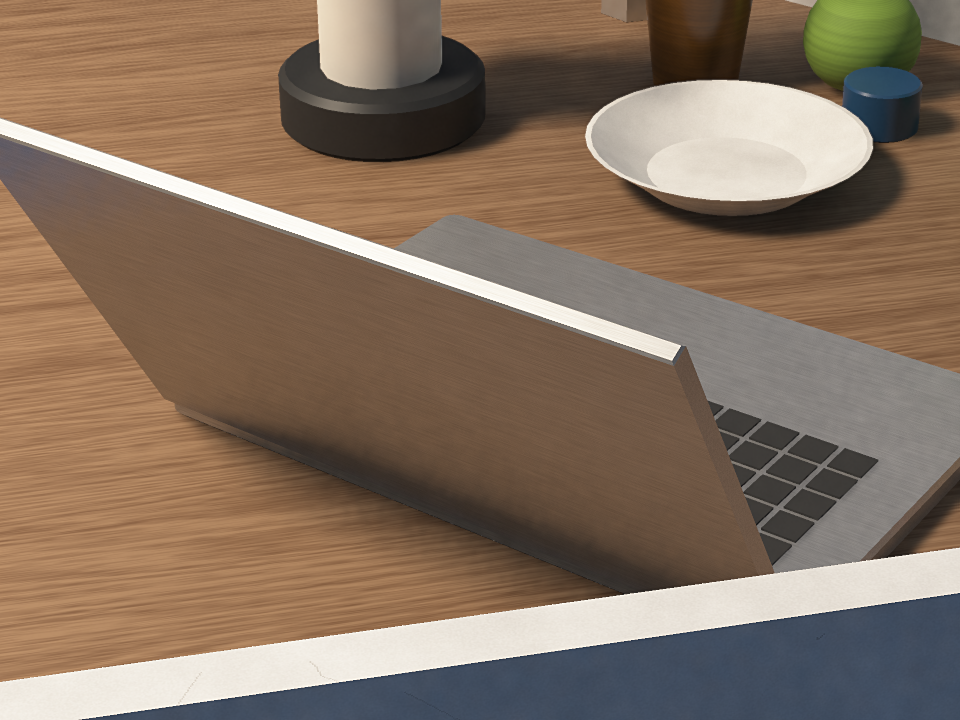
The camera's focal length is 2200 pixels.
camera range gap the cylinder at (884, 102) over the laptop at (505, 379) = 46 centimeters
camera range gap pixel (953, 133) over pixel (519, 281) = 17 centimeters
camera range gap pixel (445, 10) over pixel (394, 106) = 21 centimeters
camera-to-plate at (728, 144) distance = 123 centimeters
